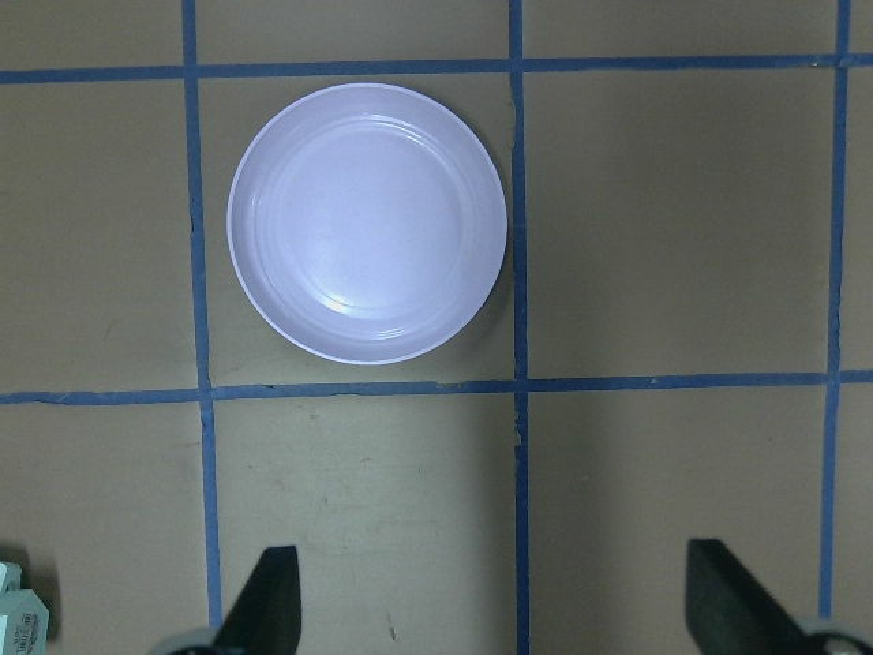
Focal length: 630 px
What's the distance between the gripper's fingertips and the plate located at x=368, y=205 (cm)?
35.4
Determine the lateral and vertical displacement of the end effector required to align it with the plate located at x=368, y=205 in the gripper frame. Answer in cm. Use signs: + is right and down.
[-6.8, -11.5]
